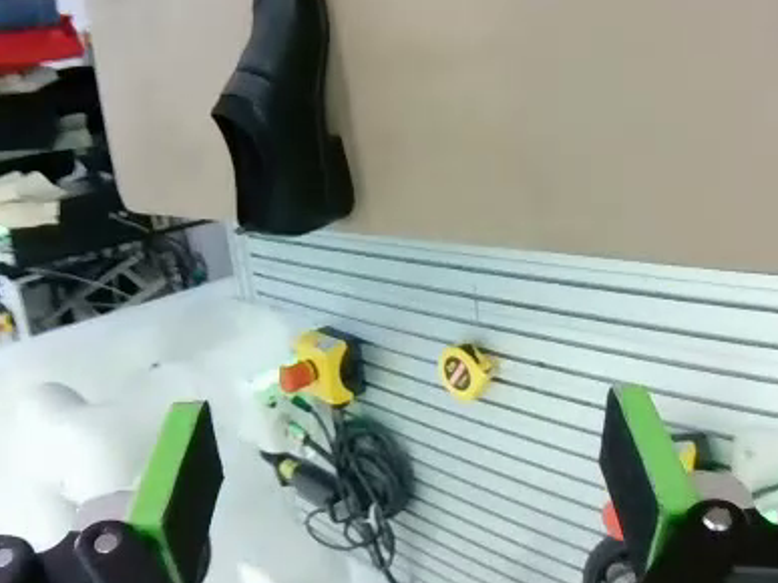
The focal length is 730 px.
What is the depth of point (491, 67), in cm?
49.2
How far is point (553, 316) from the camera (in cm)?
67.9
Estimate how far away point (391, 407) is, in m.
0.916
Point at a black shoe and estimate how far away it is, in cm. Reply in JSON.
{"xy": [292, 177], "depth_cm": 59.0}
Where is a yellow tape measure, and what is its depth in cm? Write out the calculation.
Location: (467, 368)
Endpoints: (445, 350), (483, 389)
Apparent size = sqrt((483 - 445)**2 + (389 - 350)**2) = 54 px
Actual size ~ 6.0 cm
Distance from the camera = focal length * actual size / apparent size = 730 * 6.0 / 54 = 81.1 cm
